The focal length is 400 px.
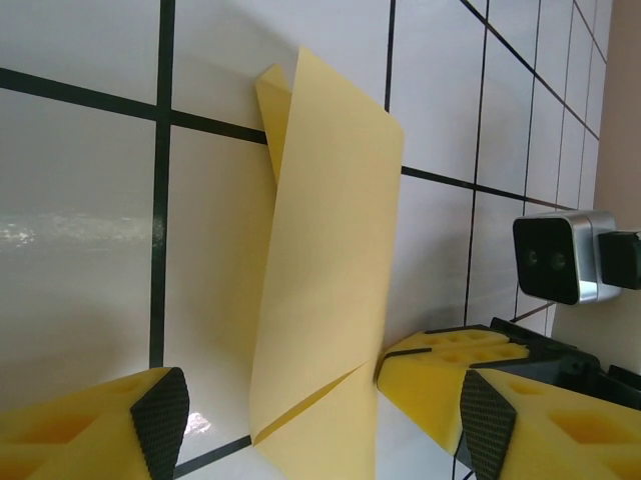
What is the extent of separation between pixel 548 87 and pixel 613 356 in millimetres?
263

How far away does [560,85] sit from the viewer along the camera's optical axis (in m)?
0.372

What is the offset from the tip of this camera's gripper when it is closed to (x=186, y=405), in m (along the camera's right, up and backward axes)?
(-0.033, -0.005, -0.001)

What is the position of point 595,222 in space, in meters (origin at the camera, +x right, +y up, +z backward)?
(0.123, 0.009, -0.174)

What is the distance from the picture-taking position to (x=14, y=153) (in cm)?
8.1

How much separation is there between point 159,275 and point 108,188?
2.6 centimetres

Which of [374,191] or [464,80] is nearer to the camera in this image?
[374,191]

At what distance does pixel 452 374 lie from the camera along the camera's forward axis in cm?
15.3

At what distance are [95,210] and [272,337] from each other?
2.41 inches

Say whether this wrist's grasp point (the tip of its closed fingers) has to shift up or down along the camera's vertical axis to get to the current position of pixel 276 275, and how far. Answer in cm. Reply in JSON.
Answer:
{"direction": "up", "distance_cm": 2.4}

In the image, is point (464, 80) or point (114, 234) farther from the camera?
point (464, 80)

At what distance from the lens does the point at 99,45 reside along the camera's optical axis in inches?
3.58

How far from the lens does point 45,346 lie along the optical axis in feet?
0.288

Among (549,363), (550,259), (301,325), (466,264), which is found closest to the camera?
(301,325)

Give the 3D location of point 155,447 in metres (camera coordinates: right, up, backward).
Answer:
(-0.033, -0.041, -0.078)

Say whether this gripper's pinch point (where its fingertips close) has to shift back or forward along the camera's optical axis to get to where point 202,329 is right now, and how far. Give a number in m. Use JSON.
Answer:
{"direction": "forward", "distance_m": 0.023}

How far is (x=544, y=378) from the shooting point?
15.8 centimetres

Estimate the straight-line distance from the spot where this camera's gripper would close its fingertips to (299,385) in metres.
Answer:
0.045

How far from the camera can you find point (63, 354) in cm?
9.1

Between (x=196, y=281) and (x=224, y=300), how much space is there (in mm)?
12

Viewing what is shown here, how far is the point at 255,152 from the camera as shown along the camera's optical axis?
12.5 centimetres

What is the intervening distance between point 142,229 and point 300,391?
0.075 m

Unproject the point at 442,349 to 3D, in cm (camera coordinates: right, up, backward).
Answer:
(5.6, -4.8, -17.8)

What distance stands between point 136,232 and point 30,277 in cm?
2.5

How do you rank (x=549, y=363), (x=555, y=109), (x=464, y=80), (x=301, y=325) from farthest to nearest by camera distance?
(x=555, y=109) → (x=464, y=80) → (x=549, y=363) → (x=301, y=325)

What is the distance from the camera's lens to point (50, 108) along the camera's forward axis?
0.085m

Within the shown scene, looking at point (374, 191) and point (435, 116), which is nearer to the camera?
point (374, 191)
